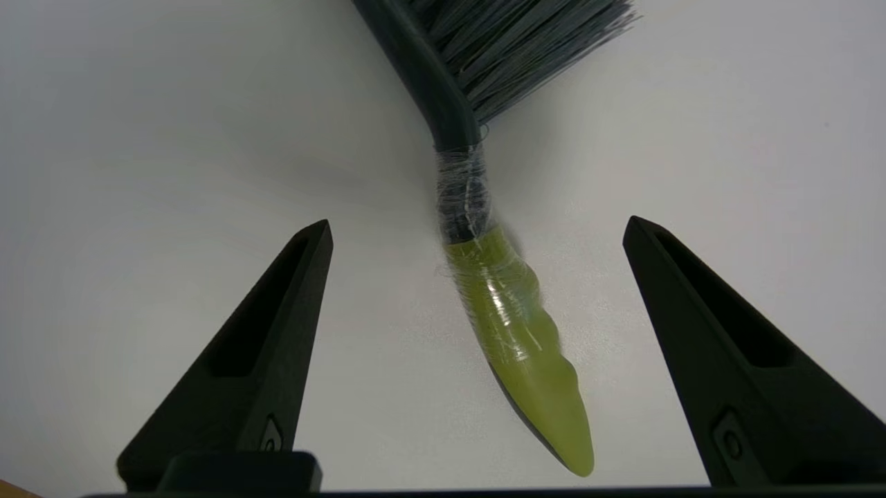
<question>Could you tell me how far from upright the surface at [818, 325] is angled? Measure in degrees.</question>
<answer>90°</answer>
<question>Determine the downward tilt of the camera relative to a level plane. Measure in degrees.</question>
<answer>78°</answer>
